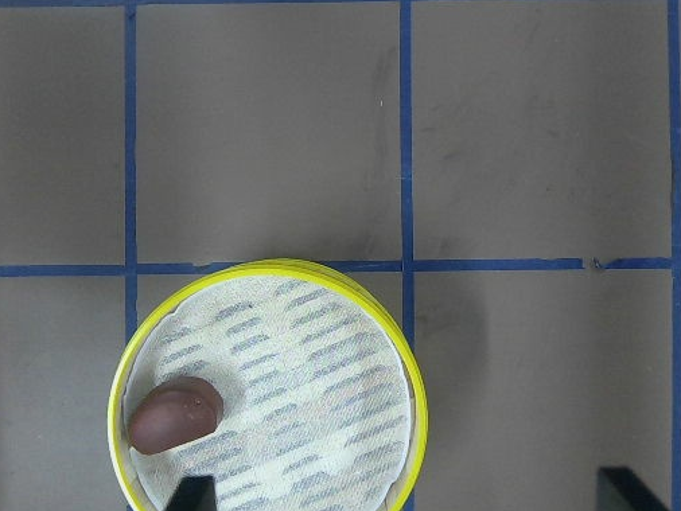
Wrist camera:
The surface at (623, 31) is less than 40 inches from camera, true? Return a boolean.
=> true
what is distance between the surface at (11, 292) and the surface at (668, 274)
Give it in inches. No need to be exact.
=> 23
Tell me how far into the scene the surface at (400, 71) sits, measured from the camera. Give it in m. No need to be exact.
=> 0.55
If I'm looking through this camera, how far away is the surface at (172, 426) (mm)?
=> 430
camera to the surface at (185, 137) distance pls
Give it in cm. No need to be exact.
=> 55
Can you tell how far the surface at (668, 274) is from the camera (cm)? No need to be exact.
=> 54
